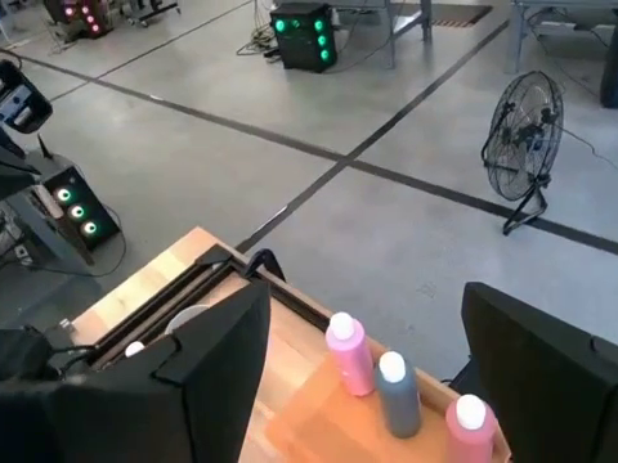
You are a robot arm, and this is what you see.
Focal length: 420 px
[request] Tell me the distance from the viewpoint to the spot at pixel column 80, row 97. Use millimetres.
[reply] Approximately 4351 millimetres.
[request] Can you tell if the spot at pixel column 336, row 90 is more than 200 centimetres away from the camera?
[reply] Yep.
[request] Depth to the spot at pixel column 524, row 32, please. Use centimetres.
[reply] Approximately 266.7 centimetres.
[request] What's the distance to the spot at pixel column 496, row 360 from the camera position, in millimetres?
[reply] Approximately 87 millimetres.
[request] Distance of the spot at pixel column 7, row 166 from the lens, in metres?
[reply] Approximately 0.303 metres.
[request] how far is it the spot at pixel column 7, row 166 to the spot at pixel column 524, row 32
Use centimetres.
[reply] Approximately 314.7 centimetres.
